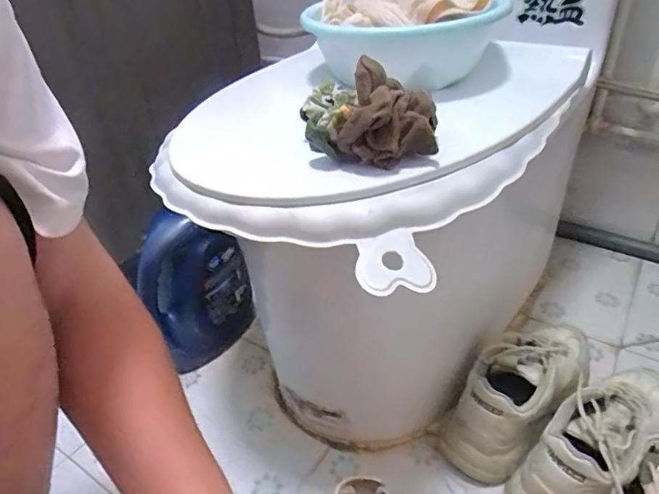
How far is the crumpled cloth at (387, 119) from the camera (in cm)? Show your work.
Edge pixels: (376, 61), (376, 167)
Physical size across the view ≈ 8.3 cm
Size in pixels = 167 − 61 = 106 px
Focal length ≈ 490 px
Distance from the camera = focal length × physical size ÷ size in pixels = 490 × 8.3 ÷ 106 = 38.4 cm
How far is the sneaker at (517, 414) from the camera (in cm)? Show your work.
Edge pixels: (572, 326), (455, 467)
Physical size across the view ≈ 25.3 cm
Size in pixels = √((572 − 455)² + (467 − 326)²) = 183 px
Distance from the camera = focal length × physical size ÷ size in pixels = 490 × 25.3 ÷ 183 = 67.7 cm
